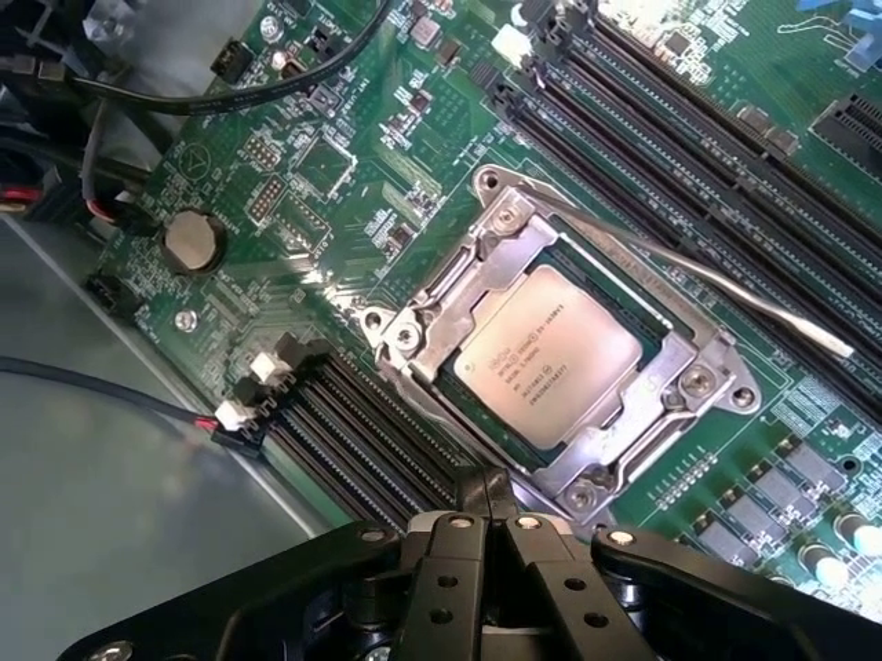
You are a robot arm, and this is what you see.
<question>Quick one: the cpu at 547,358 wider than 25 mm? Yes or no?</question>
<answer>Yes.</answer>
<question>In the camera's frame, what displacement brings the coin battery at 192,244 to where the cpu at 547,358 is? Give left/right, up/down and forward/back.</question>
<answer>114 mm to the right, 38 mm down, 28 mm back.</answer>
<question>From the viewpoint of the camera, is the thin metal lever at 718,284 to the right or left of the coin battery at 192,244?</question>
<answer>Right.</answer>
